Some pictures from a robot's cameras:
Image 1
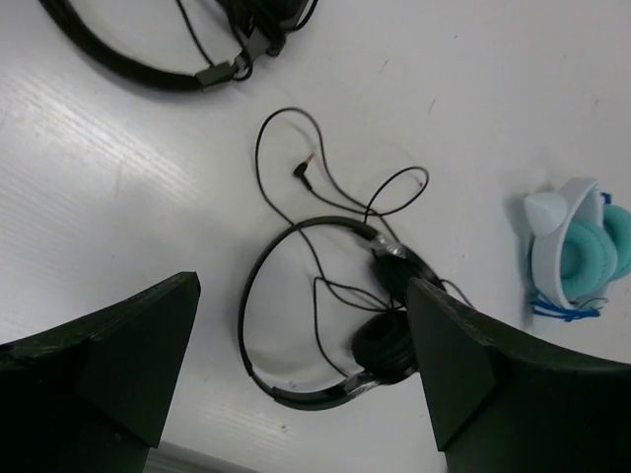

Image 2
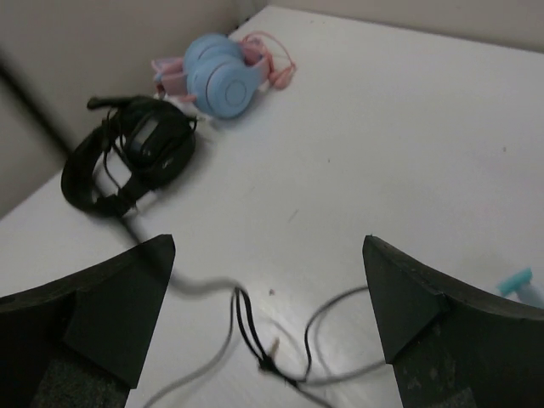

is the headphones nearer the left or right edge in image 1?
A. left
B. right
B
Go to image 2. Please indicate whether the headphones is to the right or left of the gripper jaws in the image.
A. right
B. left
B
